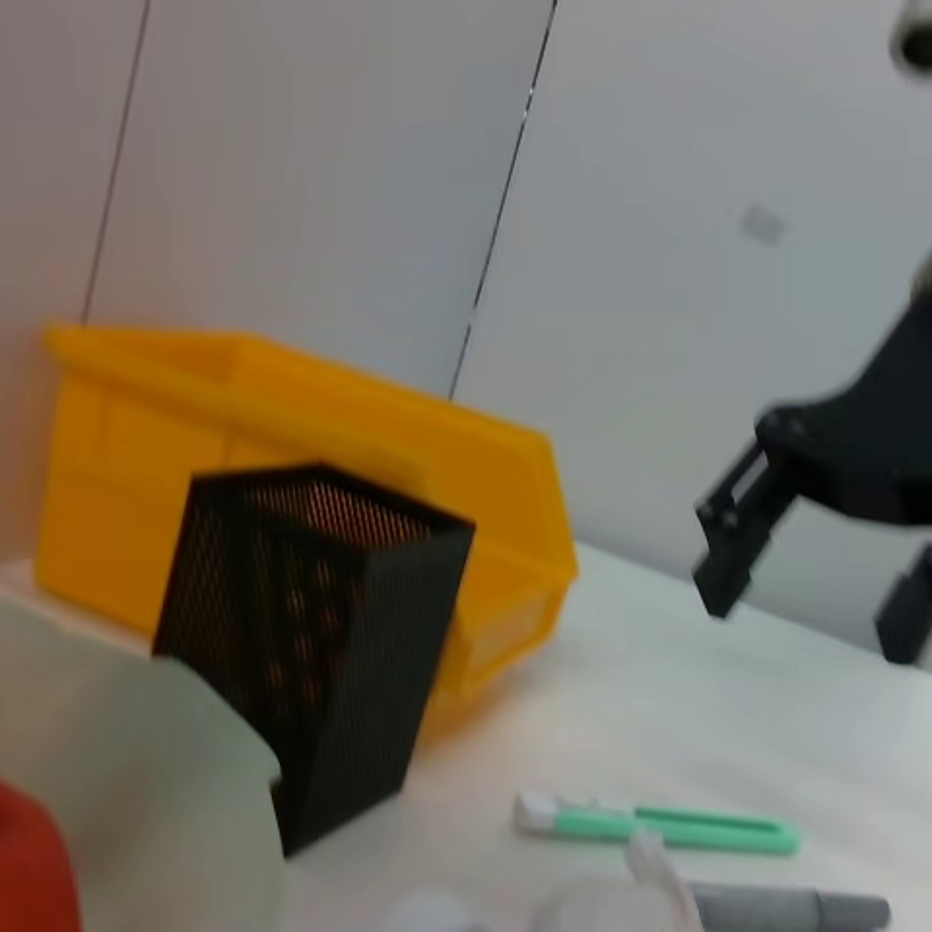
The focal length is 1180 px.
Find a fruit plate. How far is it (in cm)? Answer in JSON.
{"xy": [150, 775], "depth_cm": 34.5}
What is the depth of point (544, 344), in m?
0.915
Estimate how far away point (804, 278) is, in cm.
85.1
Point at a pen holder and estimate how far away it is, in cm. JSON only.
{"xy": [315, 581], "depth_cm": 36.9}
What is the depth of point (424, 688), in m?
0.429
